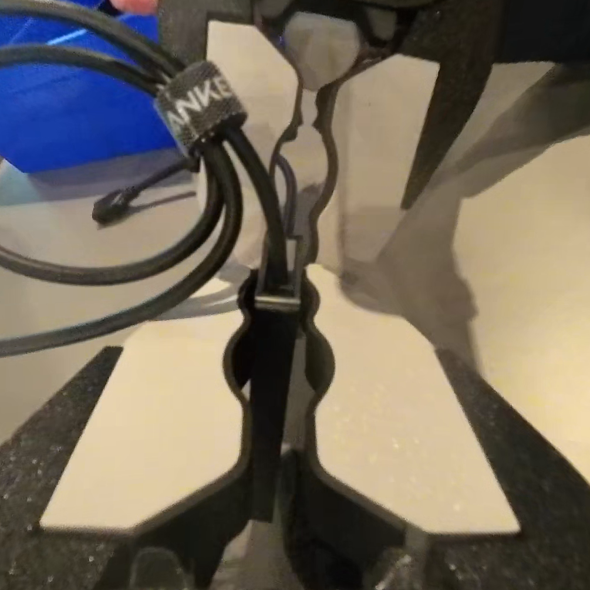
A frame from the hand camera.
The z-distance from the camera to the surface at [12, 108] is 0.373 meters.
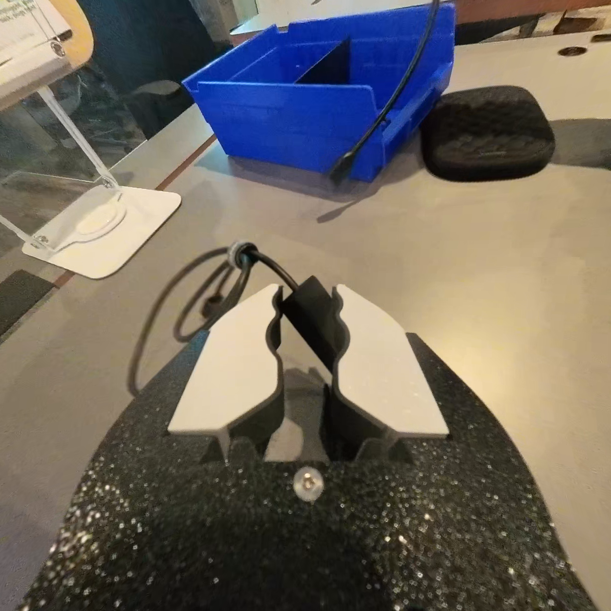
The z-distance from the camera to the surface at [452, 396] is 0.072 meters.
